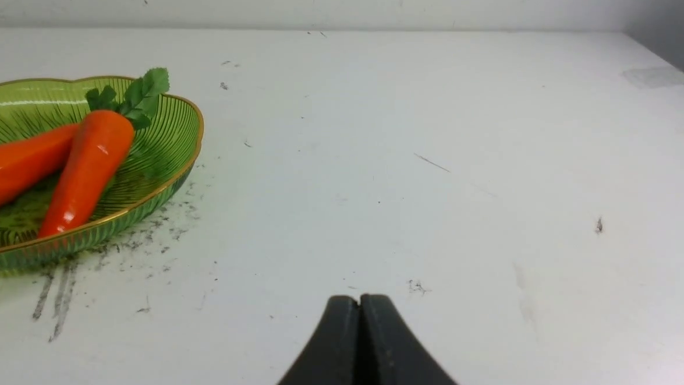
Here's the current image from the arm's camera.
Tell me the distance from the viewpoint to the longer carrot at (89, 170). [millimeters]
368 mm
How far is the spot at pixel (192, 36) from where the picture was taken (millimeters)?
695 mm
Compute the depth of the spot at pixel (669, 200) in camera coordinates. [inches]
16.4 in
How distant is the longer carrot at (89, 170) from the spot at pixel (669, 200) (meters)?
0.435 m
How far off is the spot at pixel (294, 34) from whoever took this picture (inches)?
28.2 in
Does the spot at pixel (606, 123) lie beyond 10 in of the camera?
yes
